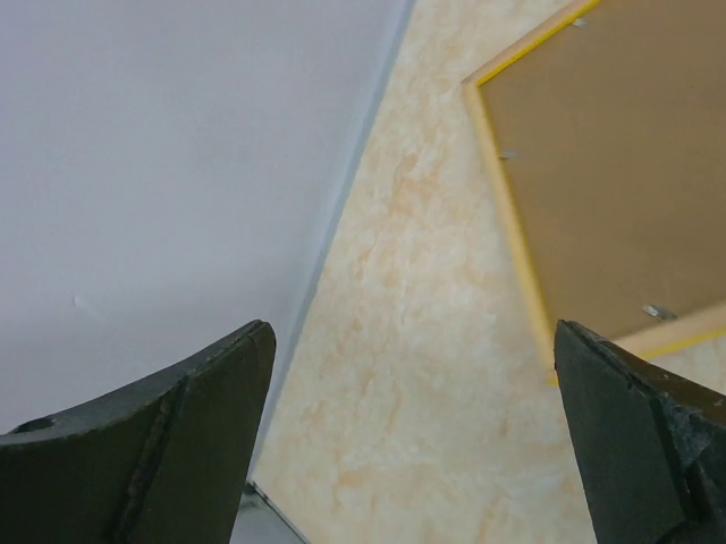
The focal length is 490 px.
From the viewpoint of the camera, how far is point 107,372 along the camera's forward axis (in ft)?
1.805

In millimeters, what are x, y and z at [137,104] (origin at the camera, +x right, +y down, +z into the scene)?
(-214, -160, 490)

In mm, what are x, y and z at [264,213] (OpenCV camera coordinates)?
(-118, -71, 614)

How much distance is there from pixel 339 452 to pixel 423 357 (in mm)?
163

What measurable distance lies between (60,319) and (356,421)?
32.0 cm

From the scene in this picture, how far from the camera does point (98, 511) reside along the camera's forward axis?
7.2 centimetres

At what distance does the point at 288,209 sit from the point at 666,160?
0.427 meters

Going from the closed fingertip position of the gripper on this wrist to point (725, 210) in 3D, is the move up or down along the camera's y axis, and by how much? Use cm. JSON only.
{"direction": "up", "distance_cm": 6.7}

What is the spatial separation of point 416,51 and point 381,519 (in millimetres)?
548

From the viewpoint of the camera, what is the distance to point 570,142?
0.444 metres

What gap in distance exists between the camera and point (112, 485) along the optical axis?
2.94 inches

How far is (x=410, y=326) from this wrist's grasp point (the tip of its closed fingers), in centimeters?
39.5

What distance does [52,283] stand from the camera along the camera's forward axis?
0.492 metres

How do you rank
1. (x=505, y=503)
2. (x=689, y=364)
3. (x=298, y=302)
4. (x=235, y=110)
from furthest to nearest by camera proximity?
(x=298, y=302)
(x=235, y=110)
(x=505, y=503)
(x=689, y=364)

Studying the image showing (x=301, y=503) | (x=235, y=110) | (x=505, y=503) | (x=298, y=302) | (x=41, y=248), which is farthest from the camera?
(x=298, y=302)

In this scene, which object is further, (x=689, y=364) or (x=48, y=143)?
(x=48, y=143)

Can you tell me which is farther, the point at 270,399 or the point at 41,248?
the point at 270,399

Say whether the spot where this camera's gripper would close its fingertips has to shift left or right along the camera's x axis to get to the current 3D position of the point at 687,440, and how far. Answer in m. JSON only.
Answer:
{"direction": "right", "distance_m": 0.035}

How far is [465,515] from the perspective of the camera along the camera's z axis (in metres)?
0.457

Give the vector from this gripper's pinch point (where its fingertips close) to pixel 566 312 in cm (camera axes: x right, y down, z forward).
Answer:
(16.7, 1.7, 27.3)

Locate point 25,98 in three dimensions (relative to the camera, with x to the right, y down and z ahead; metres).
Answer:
(-0.280, -0.145, 0.436)

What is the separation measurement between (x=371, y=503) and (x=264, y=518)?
19.9 centimetres

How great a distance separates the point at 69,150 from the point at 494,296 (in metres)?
0.415

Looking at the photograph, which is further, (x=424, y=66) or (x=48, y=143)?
(x=424, y=66)

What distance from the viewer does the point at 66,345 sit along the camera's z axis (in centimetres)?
51.6

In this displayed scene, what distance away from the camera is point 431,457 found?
0.493 m

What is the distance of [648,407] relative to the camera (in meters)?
0.083
